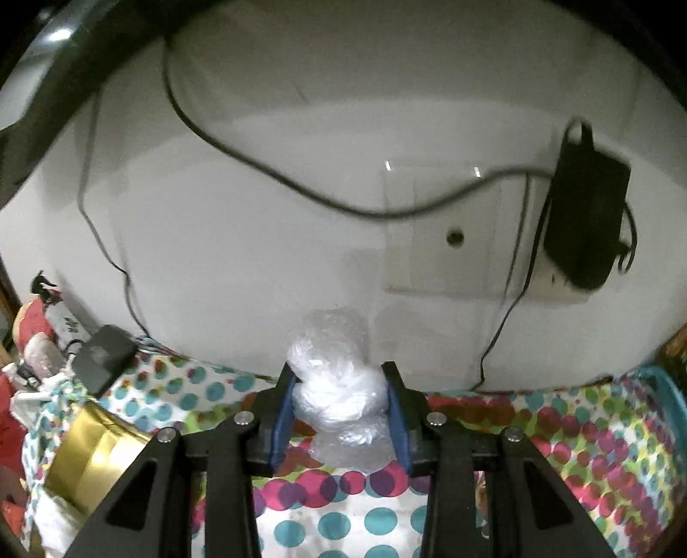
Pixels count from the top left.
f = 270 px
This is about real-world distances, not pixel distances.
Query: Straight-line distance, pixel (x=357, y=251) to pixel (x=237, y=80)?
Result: About 15.4 centimetres
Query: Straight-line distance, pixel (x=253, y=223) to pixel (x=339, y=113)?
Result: About 10.3 centimetres
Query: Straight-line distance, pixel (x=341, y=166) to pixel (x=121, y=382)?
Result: About 35.9 centimetres
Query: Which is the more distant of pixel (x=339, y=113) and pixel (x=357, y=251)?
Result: Pixel (x=357, y=251)
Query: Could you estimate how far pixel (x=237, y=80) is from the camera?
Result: About 13.3 centimetres
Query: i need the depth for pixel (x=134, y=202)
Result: About 19.3 centimetres
